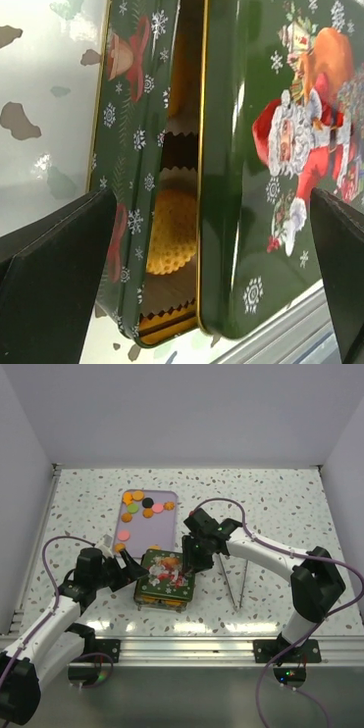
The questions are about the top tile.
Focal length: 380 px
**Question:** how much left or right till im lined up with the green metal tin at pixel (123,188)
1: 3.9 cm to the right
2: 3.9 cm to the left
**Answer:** 2

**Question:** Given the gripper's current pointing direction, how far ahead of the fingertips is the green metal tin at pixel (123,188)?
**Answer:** 1.2 cm

